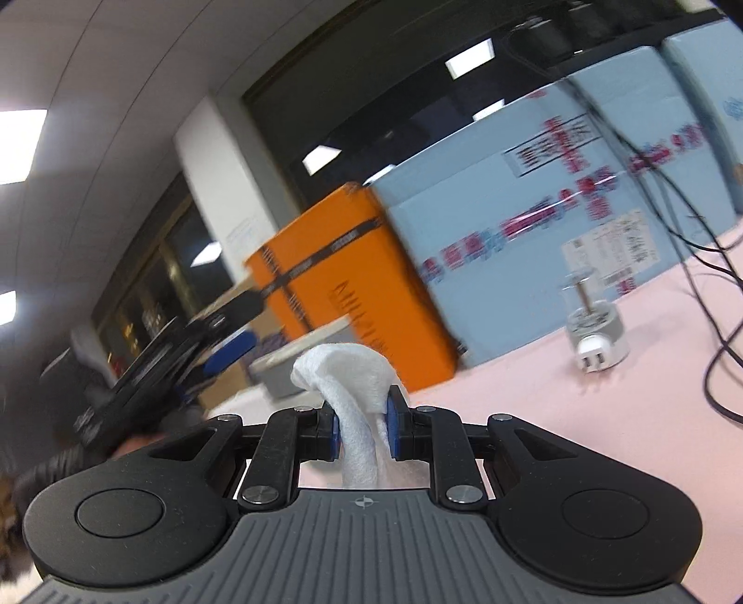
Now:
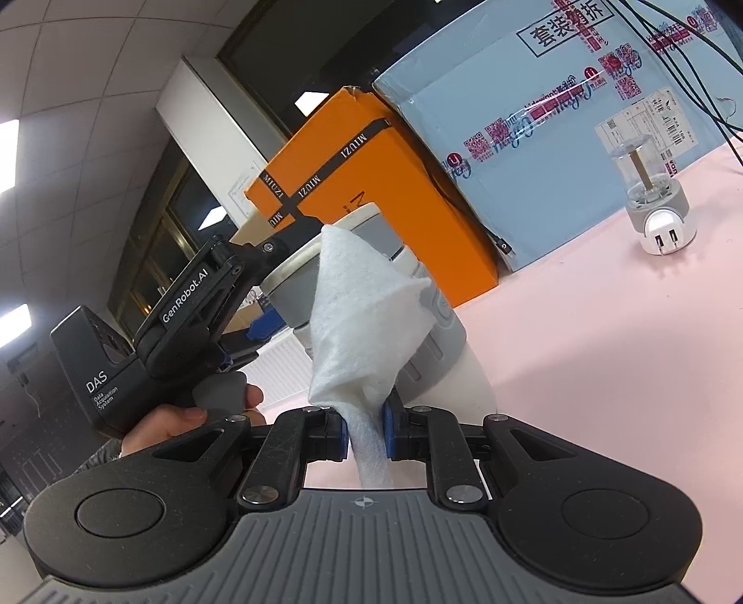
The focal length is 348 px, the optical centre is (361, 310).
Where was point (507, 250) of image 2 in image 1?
[464, 349]
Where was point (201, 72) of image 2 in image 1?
[223, 111]
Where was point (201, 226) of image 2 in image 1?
[194, 262]
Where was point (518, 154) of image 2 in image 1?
[486, 266]
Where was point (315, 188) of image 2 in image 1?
[305, 271]
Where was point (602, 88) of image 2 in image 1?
[574, 209]
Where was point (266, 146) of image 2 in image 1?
[270, 198]
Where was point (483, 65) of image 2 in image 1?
[469, 181]
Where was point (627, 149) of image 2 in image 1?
[572, 281]
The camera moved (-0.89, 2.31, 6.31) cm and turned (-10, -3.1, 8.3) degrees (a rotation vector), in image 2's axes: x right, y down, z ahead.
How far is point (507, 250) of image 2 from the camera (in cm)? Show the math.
Match in image 1: (464, 349)
Lens distortion: too large to triangulate
Depth by eye ≈ 36.2 cm
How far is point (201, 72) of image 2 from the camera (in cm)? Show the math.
Match in image 1: (223, 111)
Lens distortion: too large to triangulate
Depth by eye ≈ 181.3 cm
